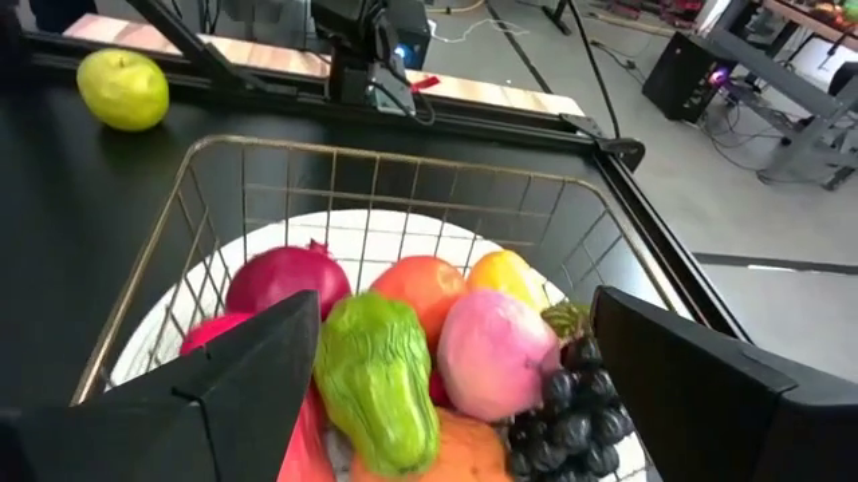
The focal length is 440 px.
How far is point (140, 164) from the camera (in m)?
0.410
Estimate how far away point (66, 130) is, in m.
0.419
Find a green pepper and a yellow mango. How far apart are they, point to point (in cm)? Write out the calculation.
Green pepper: at (376, 382), depth ~ 21.0 cm
Yellow mango: at (510, 279), depth ~ 31.8 cm
Offset in the image plane ~ 9.4 cm
Depth offset = 31.8 - 21.0 = 10.8 cm
Straight-line distance = sqrt(offset in the image plane**2 + depth offset**2) = sqrt(9.4**2 + 10.8**2) = 14.3 cm
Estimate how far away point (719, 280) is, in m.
1.897
